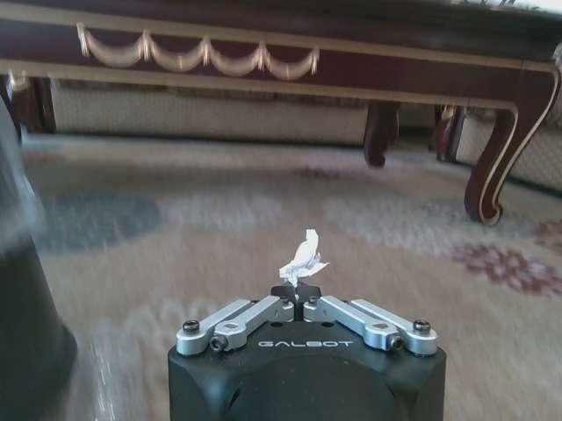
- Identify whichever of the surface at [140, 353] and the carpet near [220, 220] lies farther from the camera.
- the carpet near [220, 220]
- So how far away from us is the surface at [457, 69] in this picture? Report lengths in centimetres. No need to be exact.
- roughly 76 centimetres
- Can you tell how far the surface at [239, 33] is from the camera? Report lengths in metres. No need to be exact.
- roughly 0.65 metres
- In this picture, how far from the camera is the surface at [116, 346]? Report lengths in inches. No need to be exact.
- roughly 16 inches
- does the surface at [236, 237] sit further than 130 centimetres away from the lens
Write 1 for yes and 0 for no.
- 0
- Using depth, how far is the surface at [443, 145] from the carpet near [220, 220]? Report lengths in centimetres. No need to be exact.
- roughly 143 centimetres
